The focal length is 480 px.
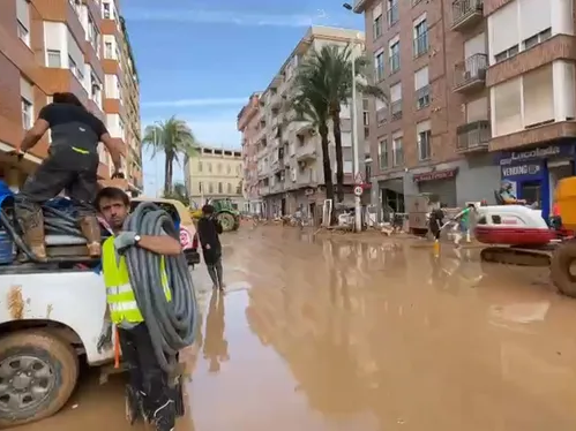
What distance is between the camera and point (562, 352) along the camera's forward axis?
502 cm

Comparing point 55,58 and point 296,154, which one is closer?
point 55,58

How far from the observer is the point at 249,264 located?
1413 cm

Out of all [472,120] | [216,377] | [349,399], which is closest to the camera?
[349,399]

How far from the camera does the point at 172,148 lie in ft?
168

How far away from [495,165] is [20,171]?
787 inches

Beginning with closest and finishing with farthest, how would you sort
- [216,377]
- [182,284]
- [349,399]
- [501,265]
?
[182,284] < [349,399] < [216,377] < [501,265]

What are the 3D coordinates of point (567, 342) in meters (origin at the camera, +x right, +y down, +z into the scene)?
(3.16, 1.44, 5.35)

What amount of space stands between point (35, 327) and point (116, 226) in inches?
40.3

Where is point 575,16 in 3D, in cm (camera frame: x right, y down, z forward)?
(1129, -782, 1856)

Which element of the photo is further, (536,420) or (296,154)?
(296,154)

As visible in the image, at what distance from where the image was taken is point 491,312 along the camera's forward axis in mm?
6937

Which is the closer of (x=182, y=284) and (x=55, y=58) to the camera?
(x=182, y=284)

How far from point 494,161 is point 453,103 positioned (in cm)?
494

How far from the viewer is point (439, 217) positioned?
750 inches

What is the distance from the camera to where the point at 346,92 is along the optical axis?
29.0 metres

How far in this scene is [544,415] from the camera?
351cm

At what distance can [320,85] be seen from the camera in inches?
1116

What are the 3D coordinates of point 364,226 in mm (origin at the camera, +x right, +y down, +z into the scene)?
(4399, 633, 27526)

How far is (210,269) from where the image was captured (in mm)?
9830

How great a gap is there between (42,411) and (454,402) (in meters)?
3.18

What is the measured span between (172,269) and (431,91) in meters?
27.7

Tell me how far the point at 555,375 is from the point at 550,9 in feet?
62.7
